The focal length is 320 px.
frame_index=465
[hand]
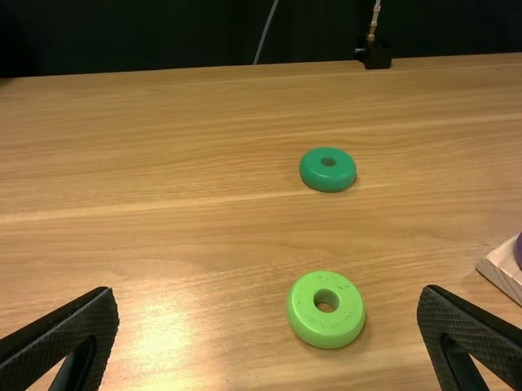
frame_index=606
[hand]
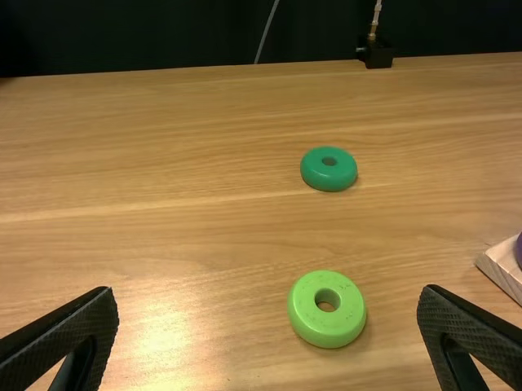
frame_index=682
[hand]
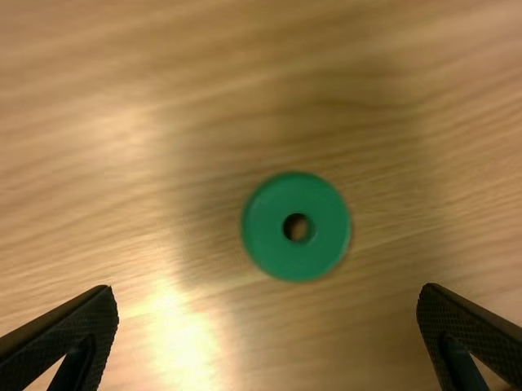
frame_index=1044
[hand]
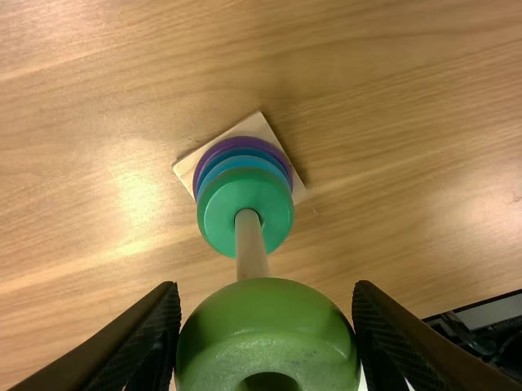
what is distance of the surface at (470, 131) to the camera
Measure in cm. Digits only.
29
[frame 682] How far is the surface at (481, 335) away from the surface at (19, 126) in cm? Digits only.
21
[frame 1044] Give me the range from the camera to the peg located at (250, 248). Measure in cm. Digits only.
15
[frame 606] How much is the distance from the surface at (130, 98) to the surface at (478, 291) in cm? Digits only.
48
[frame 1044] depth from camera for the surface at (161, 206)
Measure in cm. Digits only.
28
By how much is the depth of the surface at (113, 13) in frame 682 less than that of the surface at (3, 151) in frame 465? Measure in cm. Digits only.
20
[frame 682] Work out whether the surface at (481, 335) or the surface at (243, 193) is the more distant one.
surface at (243, 193)
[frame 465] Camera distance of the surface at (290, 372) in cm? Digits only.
20
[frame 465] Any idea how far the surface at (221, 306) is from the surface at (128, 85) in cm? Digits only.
43
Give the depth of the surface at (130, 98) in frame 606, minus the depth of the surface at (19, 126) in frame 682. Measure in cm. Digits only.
30
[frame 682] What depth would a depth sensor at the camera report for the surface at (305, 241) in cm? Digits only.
16
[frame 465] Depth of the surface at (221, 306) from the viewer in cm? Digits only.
23
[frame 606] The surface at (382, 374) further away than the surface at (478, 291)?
No.
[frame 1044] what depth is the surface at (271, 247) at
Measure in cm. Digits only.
21
